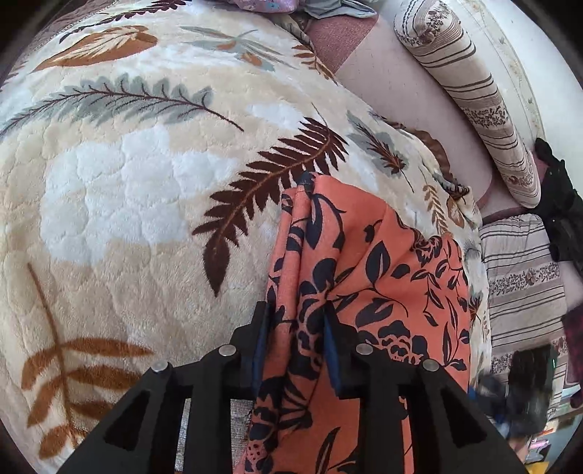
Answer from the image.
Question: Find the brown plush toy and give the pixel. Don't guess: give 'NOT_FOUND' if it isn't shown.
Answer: NOT_FOUND

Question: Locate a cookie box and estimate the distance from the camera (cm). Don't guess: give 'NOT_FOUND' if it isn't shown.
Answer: NOT_FOUND

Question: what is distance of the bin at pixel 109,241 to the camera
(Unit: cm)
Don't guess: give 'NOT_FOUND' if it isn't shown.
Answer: NOT_FOUND

Question: Find the real distance, not the image one, between the surface at 344,205 and the leaf-patterned blanket at pixel 128,175. (Unit: cm)
Don't guess: give 'NOT_FOUND' if it isn't shown.
Answer: 12.7cm.

